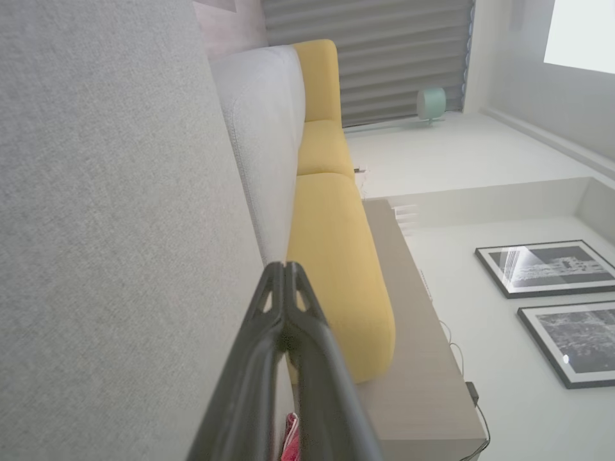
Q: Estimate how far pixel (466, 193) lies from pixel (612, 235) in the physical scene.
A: 0.83 m
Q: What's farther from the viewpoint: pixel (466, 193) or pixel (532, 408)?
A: Pixel (466, 193)
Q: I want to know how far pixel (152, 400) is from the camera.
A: 0.21 m
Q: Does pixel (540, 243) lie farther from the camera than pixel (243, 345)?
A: Yes
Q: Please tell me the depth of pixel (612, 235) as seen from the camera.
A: 1.89 m
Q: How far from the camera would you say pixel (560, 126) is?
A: 2.59 m
